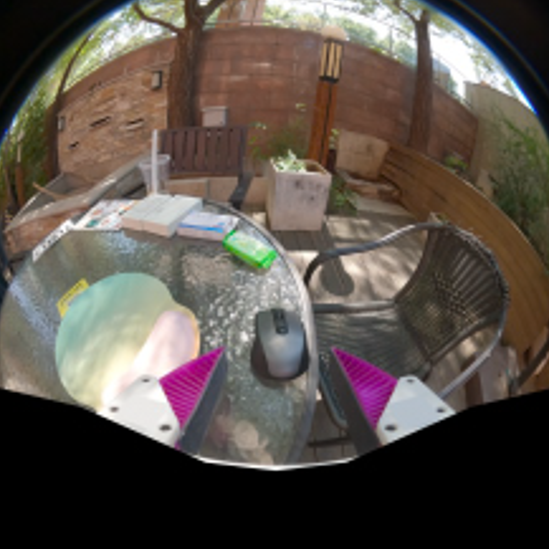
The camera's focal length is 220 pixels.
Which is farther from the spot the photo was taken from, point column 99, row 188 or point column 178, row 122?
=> point column 178, row 122
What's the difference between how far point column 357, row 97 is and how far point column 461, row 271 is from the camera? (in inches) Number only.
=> 70.1
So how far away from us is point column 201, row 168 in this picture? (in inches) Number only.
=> 41.2
